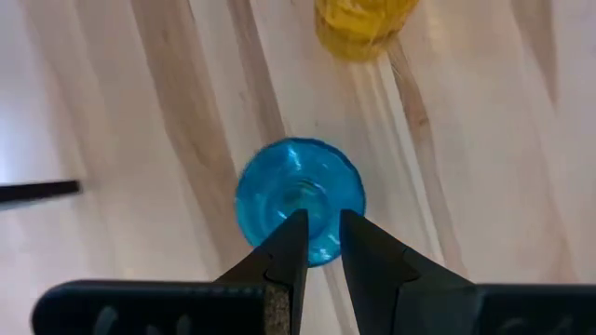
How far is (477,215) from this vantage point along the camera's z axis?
0.723 feet

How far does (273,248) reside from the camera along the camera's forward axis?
73 millimetres

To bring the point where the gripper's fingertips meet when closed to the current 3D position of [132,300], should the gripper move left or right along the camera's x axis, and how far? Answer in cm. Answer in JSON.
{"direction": "left", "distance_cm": 2.9}

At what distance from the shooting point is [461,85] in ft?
0.72

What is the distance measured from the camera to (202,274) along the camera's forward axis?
9.06 inches

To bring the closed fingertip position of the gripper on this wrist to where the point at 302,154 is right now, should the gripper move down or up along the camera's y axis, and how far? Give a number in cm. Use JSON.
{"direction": "up", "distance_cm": 2.6}

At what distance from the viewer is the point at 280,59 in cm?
22.7

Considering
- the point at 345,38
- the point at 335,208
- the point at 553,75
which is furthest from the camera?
the point at 553,75

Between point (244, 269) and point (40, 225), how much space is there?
26.0 centimetres

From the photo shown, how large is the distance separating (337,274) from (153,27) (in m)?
0.23

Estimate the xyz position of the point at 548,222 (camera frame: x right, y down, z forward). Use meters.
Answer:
(0.181, 0.039, 0.218)

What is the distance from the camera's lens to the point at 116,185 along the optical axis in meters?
0.23

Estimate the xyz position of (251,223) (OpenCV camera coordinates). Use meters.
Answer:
(-0.022, 0.024, 0.136)

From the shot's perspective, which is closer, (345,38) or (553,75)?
(345,38)

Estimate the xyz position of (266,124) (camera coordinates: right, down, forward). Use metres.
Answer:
(-0.025, -0.034, 0.227)

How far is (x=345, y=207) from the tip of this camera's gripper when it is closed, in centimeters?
2.4

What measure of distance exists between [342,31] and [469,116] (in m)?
0.12

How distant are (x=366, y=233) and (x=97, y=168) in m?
0.23

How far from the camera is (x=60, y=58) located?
23.4 cm

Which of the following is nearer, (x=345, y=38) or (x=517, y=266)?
(x=345, y=38)

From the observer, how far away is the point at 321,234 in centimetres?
12.9

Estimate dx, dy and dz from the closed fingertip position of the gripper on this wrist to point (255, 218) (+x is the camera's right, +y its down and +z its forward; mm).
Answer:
(-30, 2, 25)

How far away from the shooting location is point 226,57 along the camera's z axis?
0.23 metres

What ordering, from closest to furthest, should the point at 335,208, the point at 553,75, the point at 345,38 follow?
the point at 335,208
the point at 345,38
the point at 553,75

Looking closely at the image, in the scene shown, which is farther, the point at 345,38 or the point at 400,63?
the point at 400,63

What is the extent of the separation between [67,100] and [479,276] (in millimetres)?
342

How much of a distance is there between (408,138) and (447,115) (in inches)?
1.30
